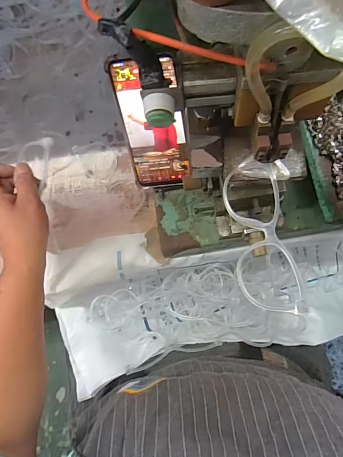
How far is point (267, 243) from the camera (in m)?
0.286
